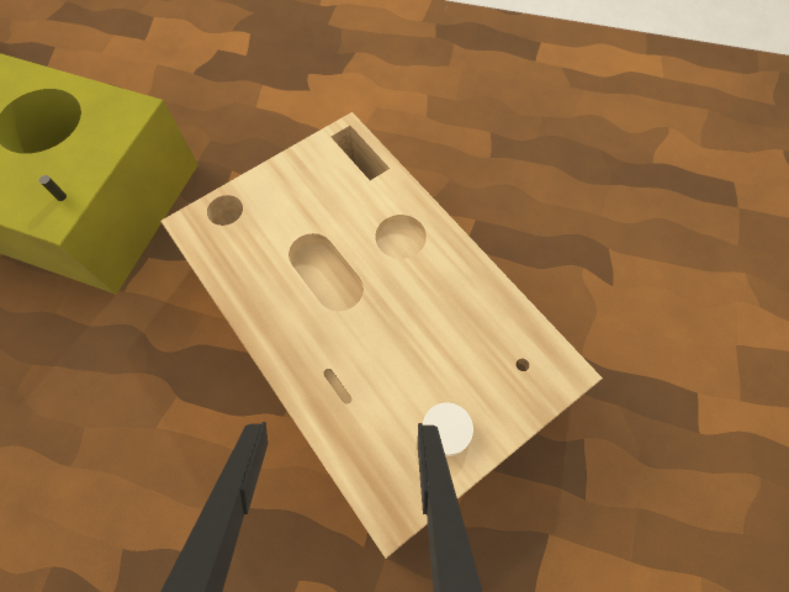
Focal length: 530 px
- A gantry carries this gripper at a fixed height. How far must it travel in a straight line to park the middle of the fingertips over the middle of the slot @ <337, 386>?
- 38mm
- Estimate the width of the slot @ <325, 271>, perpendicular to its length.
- 23mm
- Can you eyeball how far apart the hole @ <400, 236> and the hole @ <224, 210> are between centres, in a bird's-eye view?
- 93mm
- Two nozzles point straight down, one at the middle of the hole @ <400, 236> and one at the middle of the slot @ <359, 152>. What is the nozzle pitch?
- 58mm
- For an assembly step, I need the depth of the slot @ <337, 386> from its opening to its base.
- 4mm
